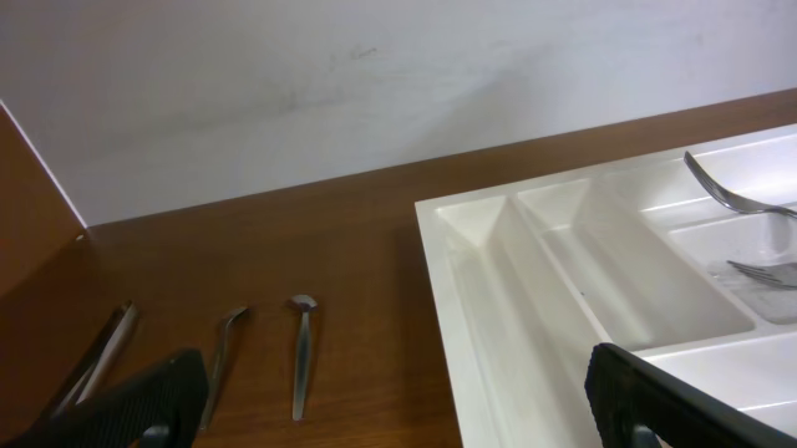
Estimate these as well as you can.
the slim metal utensil at (303, 300) sideways distance from gripper ... 9.4 centimetres left
the fork at (737, 203) separation from fingertips ... 44.2 centimetres
approach-axis distance from the jaw tips to the slim metal utensil at (303, 300) ... 24.9 centimetres
